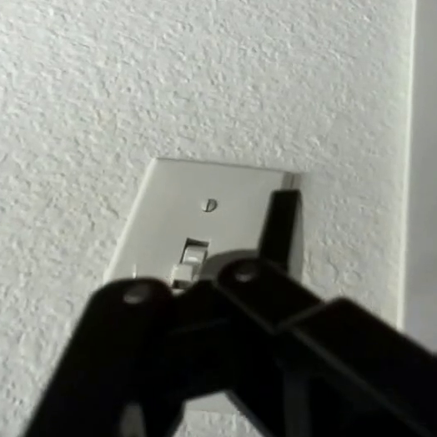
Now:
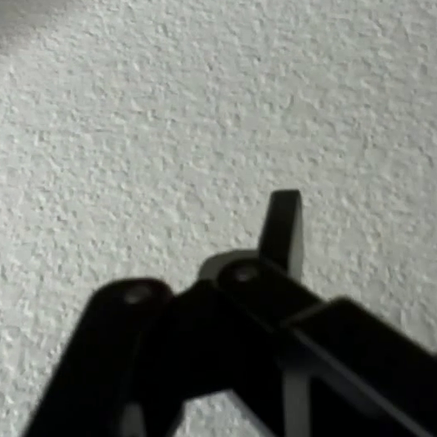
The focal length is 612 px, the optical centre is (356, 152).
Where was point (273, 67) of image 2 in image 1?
[1, 128]
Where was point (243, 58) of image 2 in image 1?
out of view
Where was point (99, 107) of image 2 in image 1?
out of view
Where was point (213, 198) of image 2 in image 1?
out of view
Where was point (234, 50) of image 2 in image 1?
out of view
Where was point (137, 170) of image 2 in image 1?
out of view
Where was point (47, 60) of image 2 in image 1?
out of view
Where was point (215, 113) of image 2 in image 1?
out of view
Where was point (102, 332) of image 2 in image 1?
on the gripper
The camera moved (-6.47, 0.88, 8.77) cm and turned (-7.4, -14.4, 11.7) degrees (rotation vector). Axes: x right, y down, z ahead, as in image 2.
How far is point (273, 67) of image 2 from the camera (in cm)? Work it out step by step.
In image 1: (1, 128)
Lens distortion: small
With the camera's turn undone = (1, 128) rotated by (7.4, 14.4, -11.7) degrees = (176, 106)
Parallax in x = 176 - 273 = -97 px
Pixels from centre = 176 - 356 = -180 px
Depth = (focal length · move right - pixels from centre · move ahead) / parallax = (612 · (-6.47) - (-180) · 8.77) / (-97) = (-3959.64 - (-1578.6)) / (-97) = -2381.04 / (-97) = 24.5 cm
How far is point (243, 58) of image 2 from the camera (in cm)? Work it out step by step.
In image 1: out of view, so can't triangulate
Depth ≈ 25.2 cm
